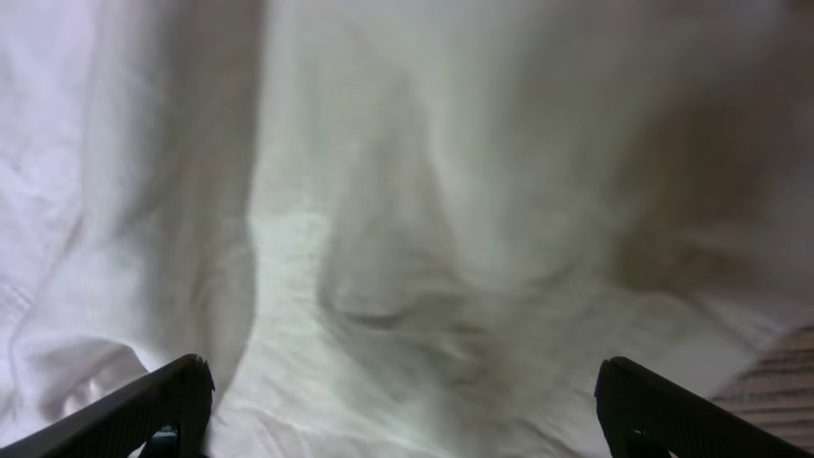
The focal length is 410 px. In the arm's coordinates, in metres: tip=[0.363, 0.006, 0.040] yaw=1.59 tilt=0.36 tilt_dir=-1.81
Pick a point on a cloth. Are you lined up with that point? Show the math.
Cloth: pixel (408, 202)
Going straight down, the gripper lands at: (454, 285)
Offset right in the image ~ -0.016 m
Offset up in the image ~ 0.027 m
Image right, in the arm's axes = (cos(yaw), sin(yaw)) = (cos(1.59), sin(1.59)) = (-0.019, 1.000)
Image up, in the arm's axes = (-sin(yaw), cos(yaw)) = (-1.000, -0.019)
Move = offset right * image right + offset up * image up = -0.016 * (-0.019, 1.000) + 0.027 * (-1.000, -0.019) = (-0.027, -0.017) m
Goal = tip + move = (0.363, 0.006) + (-0.027, -0.017) = (0.336, -0.011) m
Distance to move = sqrt((-0.027)**2 + (-0.017)**2) = 0.032 m
Lined up (within 0.02 m)? 0.032 >= 0.02, so no
